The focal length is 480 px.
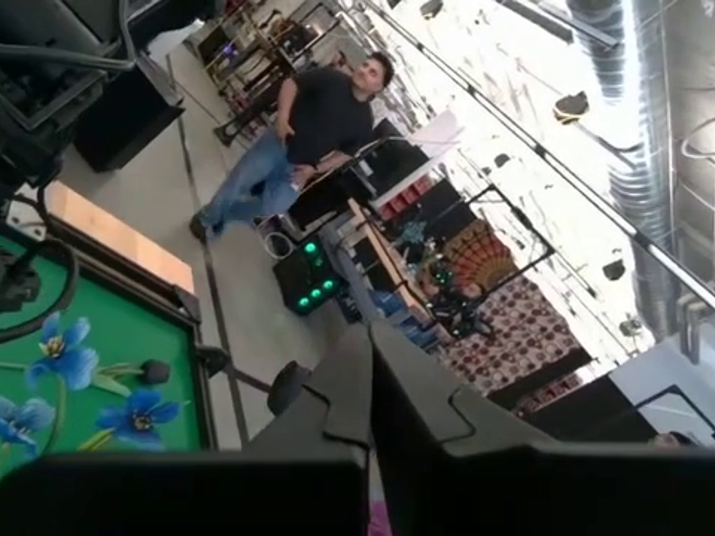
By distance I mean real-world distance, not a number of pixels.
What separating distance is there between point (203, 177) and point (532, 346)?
11.002ft

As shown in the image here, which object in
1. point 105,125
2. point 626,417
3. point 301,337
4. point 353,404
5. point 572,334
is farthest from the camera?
point 572,334

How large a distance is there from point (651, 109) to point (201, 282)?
3.145 metres

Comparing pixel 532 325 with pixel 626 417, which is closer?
pixel 626 417

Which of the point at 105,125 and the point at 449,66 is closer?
the point at 105,125

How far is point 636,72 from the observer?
3.135m

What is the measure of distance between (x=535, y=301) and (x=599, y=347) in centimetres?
65.7

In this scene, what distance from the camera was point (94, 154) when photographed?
239.2 centimetres

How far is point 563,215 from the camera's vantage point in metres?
4.356

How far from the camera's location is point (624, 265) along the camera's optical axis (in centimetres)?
430.7

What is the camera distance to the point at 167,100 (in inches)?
93.23

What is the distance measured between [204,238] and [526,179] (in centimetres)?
292.5

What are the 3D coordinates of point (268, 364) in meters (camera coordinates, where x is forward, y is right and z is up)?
(2.815, -0.532, -0.568)

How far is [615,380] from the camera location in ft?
13.887

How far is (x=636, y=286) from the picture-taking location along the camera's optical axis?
4322mm

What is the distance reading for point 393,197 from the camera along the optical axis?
4.350 metres

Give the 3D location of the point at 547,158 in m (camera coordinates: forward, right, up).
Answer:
(4.313, 1.628, 0.950)

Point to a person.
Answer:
[313,127]
